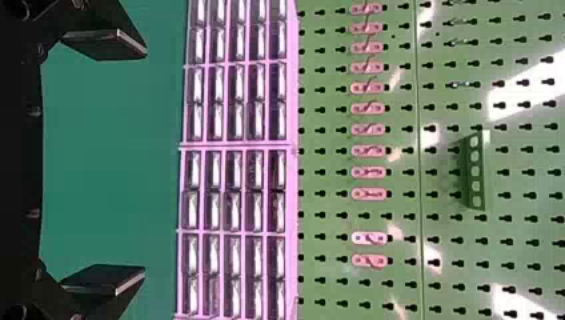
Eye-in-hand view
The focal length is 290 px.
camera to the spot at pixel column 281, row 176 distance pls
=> ~53.3 centimeters
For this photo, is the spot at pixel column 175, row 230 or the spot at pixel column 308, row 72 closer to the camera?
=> The spot at pixel column 175, row 230
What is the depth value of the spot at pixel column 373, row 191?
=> ~65.7 centimeters
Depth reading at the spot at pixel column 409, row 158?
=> ~65.3 centimeters
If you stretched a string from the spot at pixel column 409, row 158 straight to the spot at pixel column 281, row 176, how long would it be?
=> ~31.6 centimeters
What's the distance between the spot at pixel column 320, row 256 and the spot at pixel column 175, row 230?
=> ~33.6 centimeters
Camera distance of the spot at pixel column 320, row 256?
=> ~68.3 centimeters
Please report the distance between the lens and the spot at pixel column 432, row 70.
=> ~66.1 centimeters
